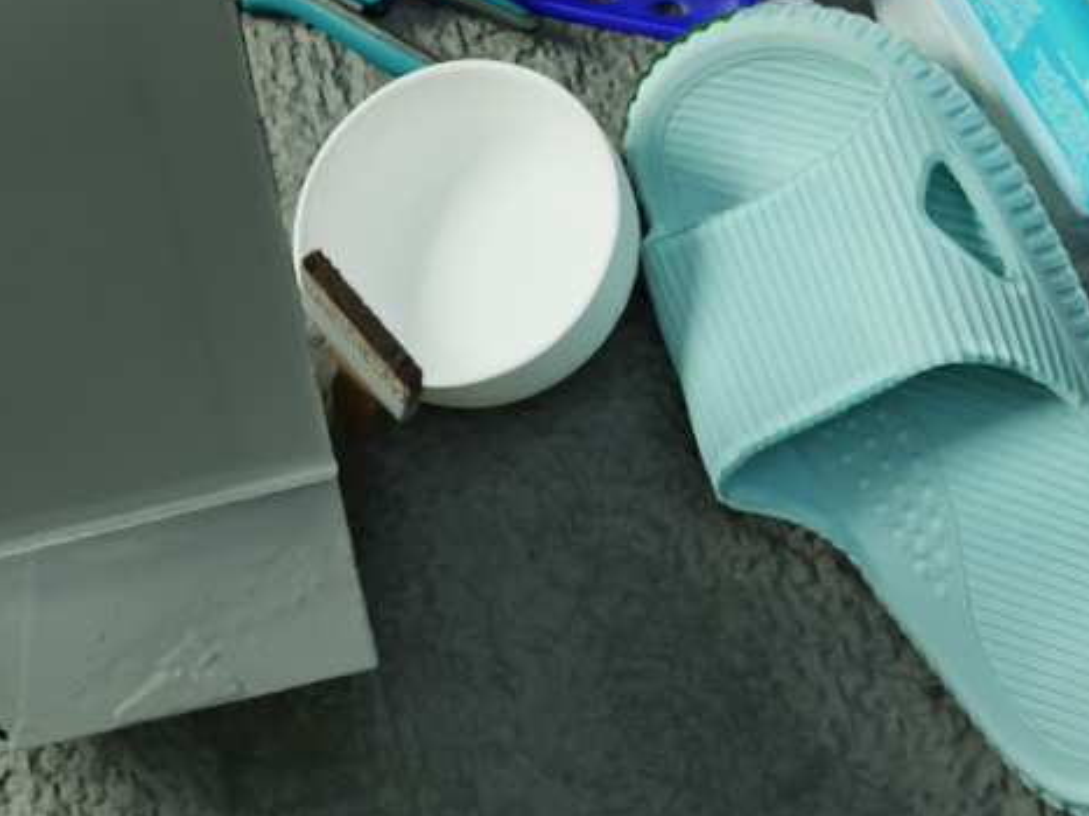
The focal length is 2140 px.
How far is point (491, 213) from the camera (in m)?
0.631
